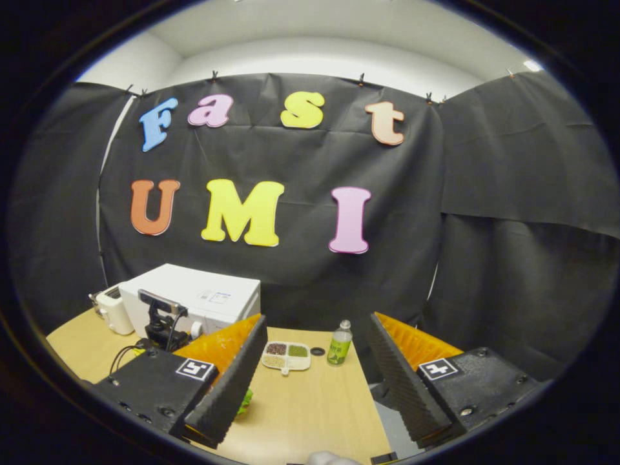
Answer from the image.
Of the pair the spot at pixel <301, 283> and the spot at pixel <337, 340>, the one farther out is the spot at pixel <301, 283>.
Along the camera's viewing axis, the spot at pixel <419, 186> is 80.8 centimetres out.
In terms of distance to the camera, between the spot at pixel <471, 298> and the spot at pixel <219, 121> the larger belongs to the spot at pixel <219, 121>.
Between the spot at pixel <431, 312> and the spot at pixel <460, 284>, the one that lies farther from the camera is the spot at pixel <431, 312>.
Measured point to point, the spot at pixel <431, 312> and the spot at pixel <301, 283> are 64.3 centimetres apart.
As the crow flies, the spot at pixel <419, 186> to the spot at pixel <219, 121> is 97.2 centimetres.
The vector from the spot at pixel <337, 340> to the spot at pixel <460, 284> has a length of 57.3 centimetres.
